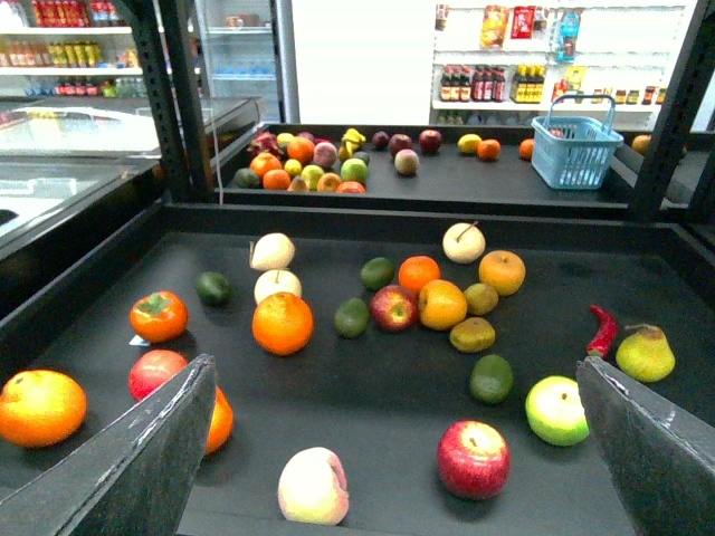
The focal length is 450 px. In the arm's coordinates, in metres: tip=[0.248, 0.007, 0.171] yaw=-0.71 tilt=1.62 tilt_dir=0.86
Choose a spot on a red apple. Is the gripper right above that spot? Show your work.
Red apple: pixel (473, 451)
Going straight down, the gripper lands: below the picture
Error right in the picture ≈ 0.111 m
Error up in the picture ≈ 0.270 m
Picture right, in the arm's axes = (cos(yaw), sin(yaw)) = (cos(-0.71), sin(-0.71)) = (0.758, -0.652)
Picture up, in the arm's axes = (-sin(yaw), cos(yaw)) = (0.652, 0.758)
Move = error right × picture right + error up × picture up = 0.111 × (0.758, -0.652) + 0.270 × (0.652, 0.758) = (0.260, 0.132) m
Target = tip + move = (0.248, 0.007) + (0.260, 0.132) = (0.508, 0.139) m
Distance to move = √(0.260² + 0.132²) = 0.292 m
Lined up (within 0.02 m)? 0.292 ≥ 0.02, so no
